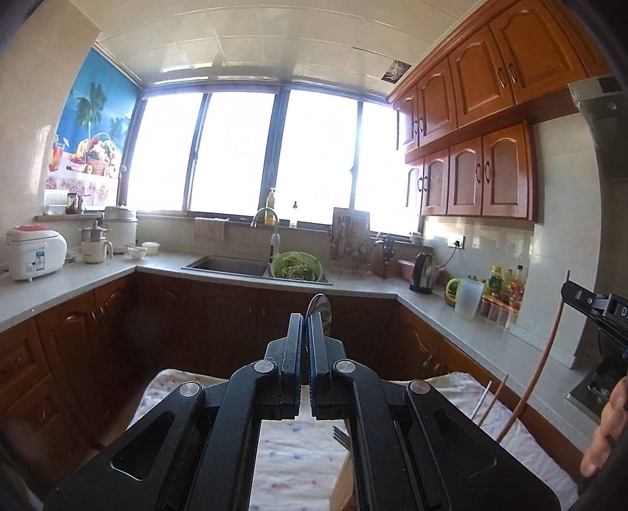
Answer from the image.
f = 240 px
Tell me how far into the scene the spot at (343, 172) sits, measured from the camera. 1850 mm
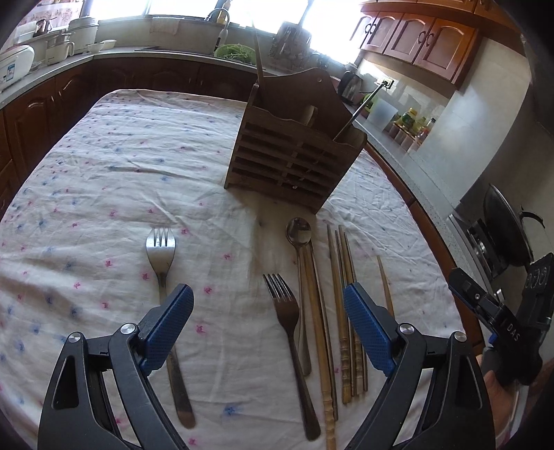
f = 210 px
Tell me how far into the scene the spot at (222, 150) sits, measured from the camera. 338 mm
